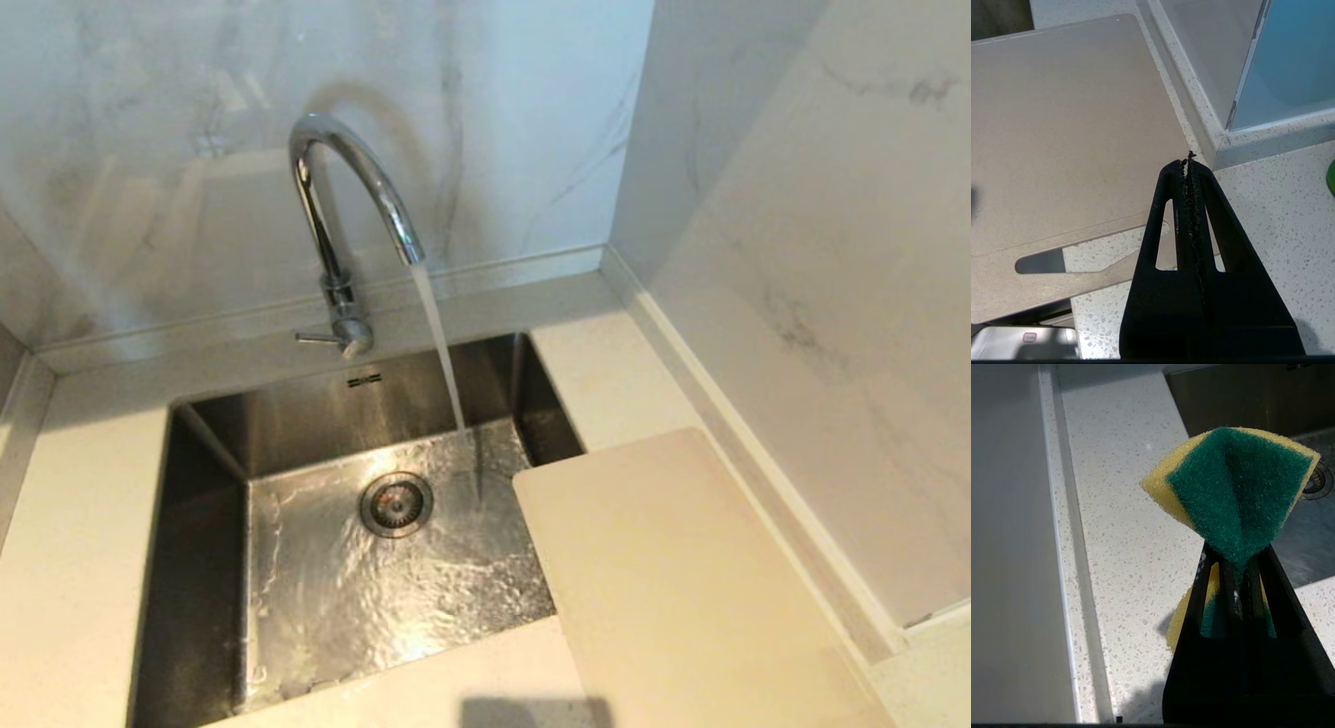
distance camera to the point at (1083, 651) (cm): 27.8
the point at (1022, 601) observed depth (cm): 23.0
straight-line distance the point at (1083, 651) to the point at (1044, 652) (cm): 4.7
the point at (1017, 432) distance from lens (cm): 31.8
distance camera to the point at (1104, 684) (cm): 29.3
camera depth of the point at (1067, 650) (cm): 27.5
